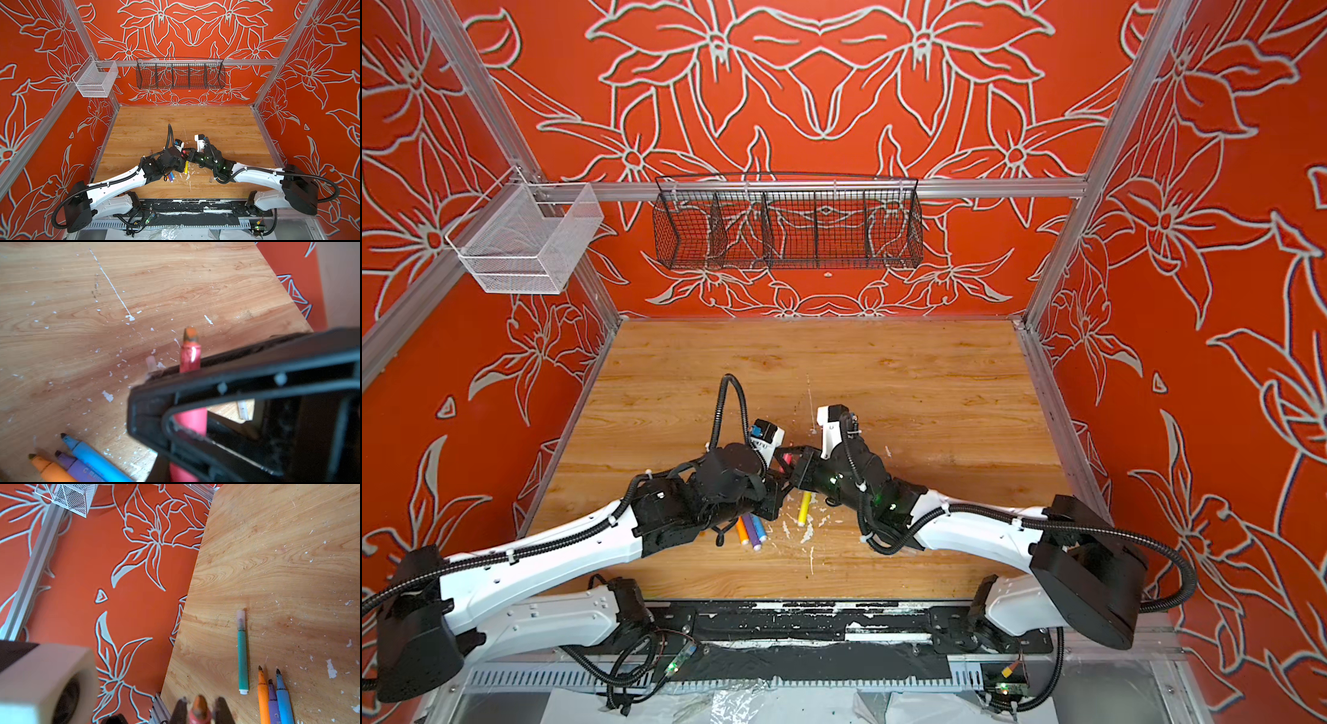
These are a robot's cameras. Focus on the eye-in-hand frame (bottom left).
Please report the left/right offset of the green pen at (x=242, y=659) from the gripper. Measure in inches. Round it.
Close to 3 inches right.
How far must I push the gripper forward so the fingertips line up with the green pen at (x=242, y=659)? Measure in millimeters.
Close to 180 millimeters.
